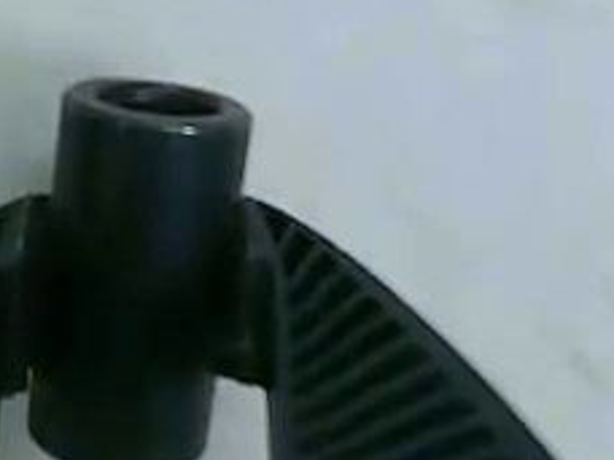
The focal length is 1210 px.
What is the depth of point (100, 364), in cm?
11.7
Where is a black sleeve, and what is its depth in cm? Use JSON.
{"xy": [138, 267], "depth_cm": 11.4}
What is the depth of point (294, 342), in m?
0.10
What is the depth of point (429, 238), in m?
0.14
